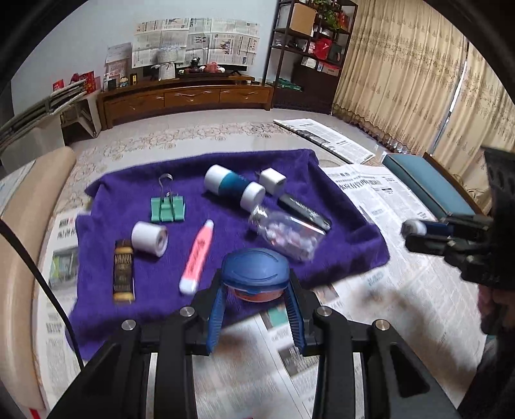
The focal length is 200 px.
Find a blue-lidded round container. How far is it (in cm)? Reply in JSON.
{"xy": [255, 273], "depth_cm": 9.5}
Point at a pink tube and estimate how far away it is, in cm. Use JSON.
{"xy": [197, 258], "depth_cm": 18.5}
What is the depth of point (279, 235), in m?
0.206
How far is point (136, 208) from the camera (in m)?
0.227
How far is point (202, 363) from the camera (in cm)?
13.2
